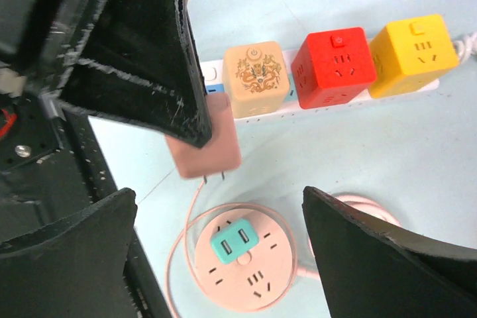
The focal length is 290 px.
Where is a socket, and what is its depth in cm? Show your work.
Location: (245, 284)
Opposite edges: (200, 282), (287, 238)
Apparent span = √((287 − 200)² + (282 − 238)²) = 97 px
Real span ≈ 10.0 cm
Depth = focal length × real span ÷ apparent span = 290 × 10.0 ÷ 97 = 29.9 cm
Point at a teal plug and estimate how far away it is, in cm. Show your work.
Location: (235, 238)
Opposite edges: (215, 253), (253, 228)
Apparent span = √((253 − 215)² + (253 − 228)²) = 45 px
Real span ≈ 4.0 cm
Depth = focal length × real span ÷ apparent span = 290 × 4.0 ÷ 45 = 25.8 cm
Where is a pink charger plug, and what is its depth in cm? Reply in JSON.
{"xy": [214, 159], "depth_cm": 17.1}
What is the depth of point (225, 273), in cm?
28.7
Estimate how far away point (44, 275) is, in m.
0.071
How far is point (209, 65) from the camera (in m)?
0.333
